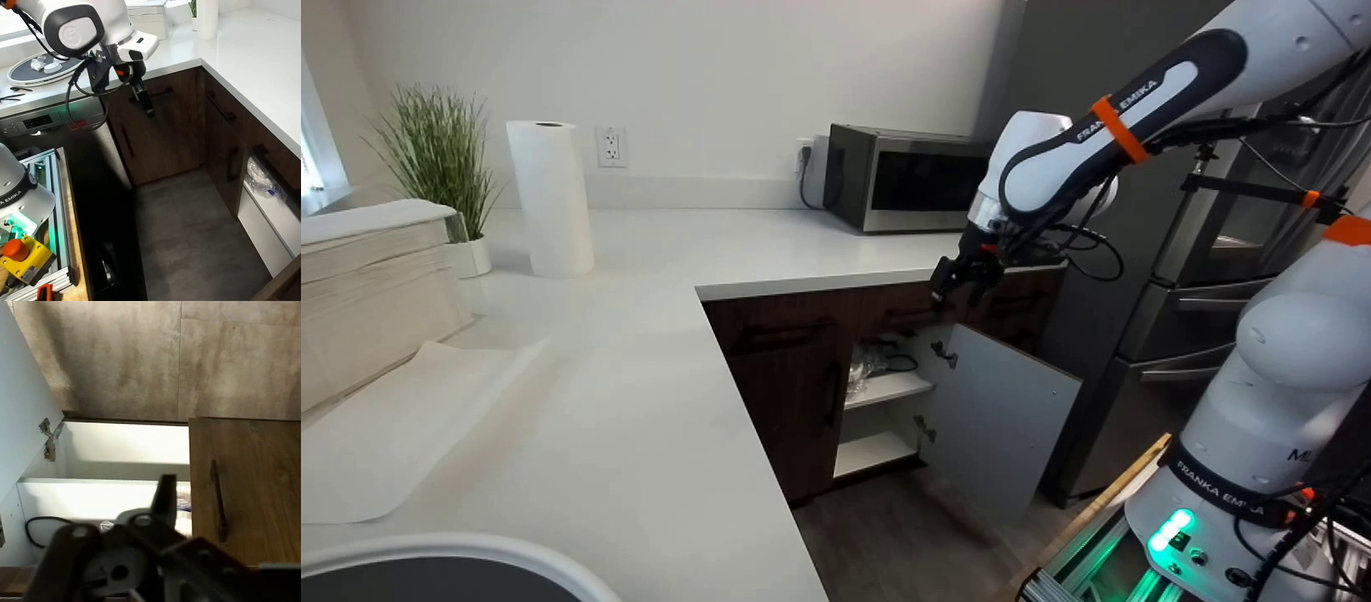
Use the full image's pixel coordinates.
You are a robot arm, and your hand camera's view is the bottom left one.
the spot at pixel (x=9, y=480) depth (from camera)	0.77 m
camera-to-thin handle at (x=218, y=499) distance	0.64 m
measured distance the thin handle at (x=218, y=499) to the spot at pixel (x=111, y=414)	0.63 m
